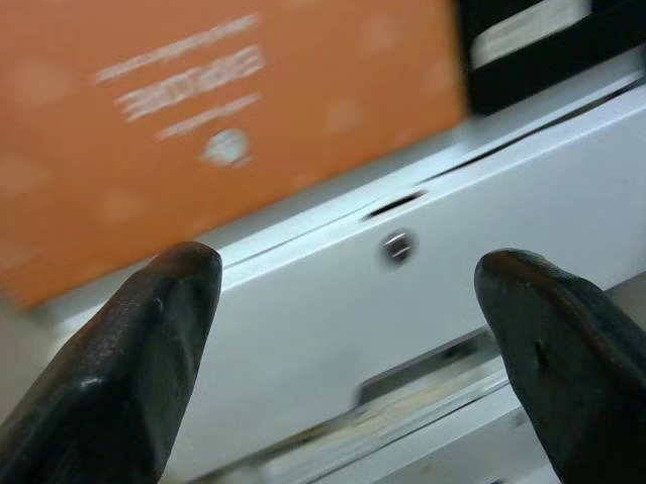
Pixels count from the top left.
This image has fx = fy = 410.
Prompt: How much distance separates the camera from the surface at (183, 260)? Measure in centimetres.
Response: 8.2

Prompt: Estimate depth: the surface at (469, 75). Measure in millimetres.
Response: 210

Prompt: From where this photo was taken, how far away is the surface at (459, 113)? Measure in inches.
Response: 8.6

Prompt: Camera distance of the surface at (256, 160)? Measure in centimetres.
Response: 20.3

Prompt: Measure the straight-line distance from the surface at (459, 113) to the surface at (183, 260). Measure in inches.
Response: 7.3

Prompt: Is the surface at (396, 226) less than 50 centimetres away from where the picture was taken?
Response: Yep

